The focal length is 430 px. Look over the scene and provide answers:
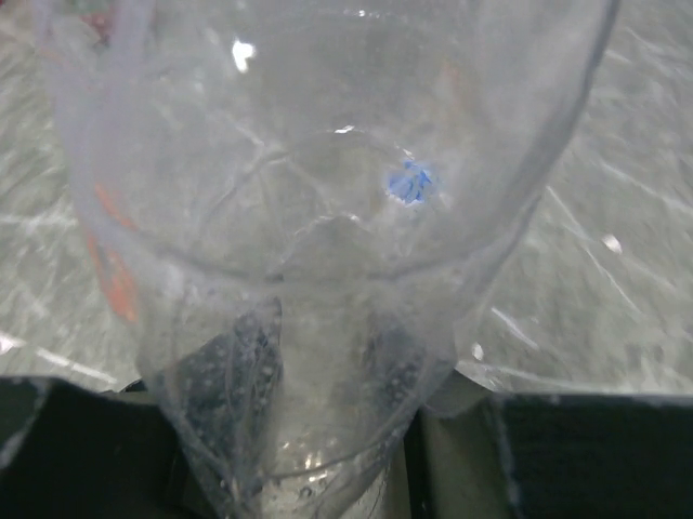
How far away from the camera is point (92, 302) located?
275mm

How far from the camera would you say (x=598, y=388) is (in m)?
0.223

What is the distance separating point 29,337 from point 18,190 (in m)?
0.122

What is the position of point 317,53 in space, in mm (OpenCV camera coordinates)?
(-21, -162, 327)

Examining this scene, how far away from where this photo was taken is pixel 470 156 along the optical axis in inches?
11.22

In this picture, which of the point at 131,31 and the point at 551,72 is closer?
the point at 551,72

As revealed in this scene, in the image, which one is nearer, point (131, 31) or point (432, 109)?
point (432, 109)

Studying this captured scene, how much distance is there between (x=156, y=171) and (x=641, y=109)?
13.46 inches

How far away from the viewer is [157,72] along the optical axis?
0.328 meters

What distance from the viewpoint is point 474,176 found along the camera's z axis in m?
0.279

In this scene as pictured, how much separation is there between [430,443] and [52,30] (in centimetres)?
47.1

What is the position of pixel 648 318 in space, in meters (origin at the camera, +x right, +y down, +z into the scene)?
(0.169, 0.031, 0.234)

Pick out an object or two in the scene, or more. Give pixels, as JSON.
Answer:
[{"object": "clear bottle", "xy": [326, 216]}]

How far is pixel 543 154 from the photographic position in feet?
0.907

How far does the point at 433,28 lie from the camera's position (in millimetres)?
327

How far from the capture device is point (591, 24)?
1.035ft

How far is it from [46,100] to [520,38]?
0.386 metres
